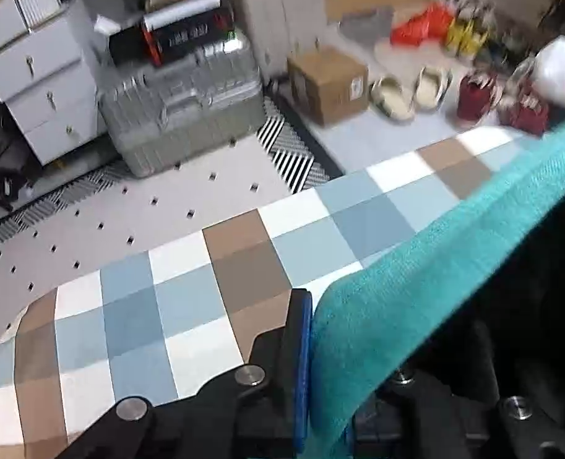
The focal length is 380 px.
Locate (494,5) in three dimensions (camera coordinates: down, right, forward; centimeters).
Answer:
(-103.9, 96.4, 135.2)

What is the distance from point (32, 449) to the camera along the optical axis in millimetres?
229

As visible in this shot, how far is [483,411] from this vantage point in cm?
6.3

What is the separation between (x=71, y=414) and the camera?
0.252m

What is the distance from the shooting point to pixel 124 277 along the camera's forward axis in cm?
33.7

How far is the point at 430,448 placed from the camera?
0.172 feet

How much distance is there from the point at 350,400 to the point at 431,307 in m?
0.025

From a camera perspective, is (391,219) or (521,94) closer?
(391,219)

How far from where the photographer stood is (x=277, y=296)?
0.304 m

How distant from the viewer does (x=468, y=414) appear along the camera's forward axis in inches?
2.48

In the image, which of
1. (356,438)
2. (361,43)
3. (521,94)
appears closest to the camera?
(356,438)

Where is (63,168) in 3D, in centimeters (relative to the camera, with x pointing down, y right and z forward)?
(-19.9, -76.8, 116.4)

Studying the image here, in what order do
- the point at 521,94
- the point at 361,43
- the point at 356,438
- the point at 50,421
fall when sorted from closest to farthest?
1. the point at 356,438
2. the point at 50,421
3. the point at 521,94
4. the point at 361,43

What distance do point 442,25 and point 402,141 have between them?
746mm

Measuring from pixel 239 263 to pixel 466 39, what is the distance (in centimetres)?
137.4

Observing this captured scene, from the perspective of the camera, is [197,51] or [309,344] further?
[197,51]

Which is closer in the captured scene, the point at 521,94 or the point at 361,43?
the point at 521,94

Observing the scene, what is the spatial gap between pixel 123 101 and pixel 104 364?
2.676ft

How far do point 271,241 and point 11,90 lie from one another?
1107mm

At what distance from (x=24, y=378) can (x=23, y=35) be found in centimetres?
105.9

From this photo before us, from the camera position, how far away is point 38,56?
0.894m

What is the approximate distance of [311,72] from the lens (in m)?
1.046

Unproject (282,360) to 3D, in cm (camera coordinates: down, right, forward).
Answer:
(2.9, 0.0, 8.1)
